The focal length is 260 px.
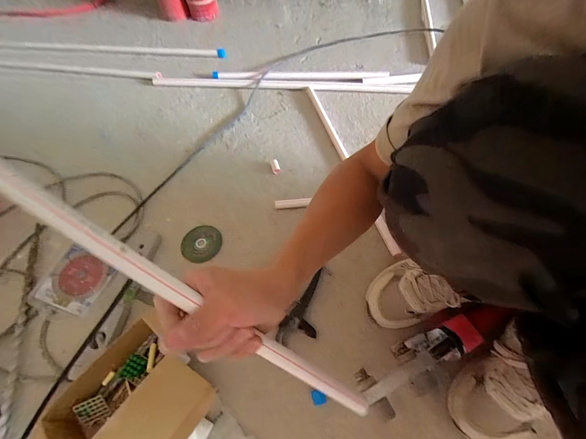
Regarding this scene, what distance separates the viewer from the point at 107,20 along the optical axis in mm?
1135

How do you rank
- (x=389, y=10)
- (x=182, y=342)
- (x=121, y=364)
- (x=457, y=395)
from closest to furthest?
(x=182, y=342), (x=457, y=395), (x=121, y=364), (x=389, y=10)

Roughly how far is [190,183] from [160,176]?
109mm

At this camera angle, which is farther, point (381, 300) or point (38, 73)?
point (38, 73)

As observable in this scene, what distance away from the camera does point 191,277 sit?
26.4 centimetres

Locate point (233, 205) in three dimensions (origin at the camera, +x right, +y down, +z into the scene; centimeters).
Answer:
(-15.2, -3.6, 67.1)

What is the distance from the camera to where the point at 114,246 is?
22.8 cm

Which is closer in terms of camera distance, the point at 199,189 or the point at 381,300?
the point at 381,300

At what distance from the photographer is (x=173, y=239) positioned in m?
0.613

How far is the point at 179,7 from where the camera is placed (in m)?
1.091

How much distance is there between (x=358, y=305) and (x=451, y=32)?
46.7 cm

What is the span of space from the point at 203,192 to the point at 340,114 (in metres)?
0.489

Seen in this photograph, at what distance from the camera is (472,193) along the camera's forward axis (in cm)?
12.7

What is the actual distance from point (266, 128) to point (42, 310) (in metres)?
0.688

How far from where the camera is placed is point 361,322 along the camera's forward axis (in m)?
0.524

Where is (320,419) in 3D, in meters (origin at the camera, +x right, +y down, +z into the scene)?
(0.046, 0.339, 0.446)

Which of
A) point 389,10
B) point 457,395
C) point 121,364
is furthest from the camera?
point 389,10

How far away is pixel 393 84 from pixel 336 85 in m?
0.185

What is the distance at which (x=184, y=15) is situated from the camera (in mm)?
1132

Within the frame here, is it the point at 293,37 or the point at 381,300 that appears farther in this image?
the point at 293,37

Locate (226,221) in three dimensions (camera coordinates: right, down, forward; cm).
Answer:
(-16.4, 0.4, 64.8)

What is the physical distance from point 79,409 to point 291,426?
1.117ft

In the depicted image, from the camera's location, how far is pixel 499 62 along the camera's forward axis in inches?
6.69
